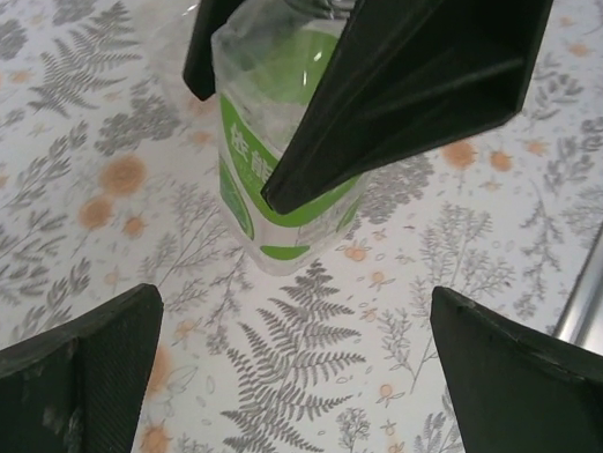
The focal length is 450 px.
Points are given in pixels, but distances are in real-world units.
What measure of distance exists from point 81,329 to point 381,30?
0.096 m

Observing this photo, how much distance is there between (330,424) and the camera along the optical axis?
32.6 cm

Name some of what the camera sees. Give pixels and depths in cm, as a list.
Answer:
- green bottle [248, 110]: 14.2 cm

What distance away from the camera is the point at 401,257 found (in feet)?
1.248

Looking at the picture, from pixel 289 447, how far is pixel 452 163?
0.280 metres

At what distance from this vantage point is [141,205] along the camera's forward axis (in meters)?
0.396

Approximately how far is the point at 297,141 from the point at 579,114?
0.426 metres

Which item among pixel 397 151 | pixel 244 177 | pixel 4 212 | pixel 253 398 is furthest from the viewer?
pixel 4 212

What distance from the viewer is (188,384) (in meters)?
0.335

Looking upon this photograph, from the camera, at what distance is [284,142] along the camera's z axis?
0.141 meters

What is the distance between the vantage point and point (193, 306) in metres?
0.359

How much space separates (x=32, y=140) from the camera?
1.381ft

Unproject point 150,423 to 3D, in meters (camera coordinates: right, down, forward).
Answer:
(-0.110, 0.144, 0.323)

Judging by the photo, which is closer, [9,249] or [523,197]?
[9,249]

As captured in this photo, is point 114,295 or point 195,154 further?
point 195,154

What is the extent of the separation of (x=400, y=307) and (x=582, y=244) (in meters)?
0.171

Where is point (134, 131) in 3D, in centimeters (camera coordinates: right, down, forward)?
(-15.9, -9.1, 42.7)

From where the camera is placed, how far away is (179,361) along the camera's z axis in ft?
1.122
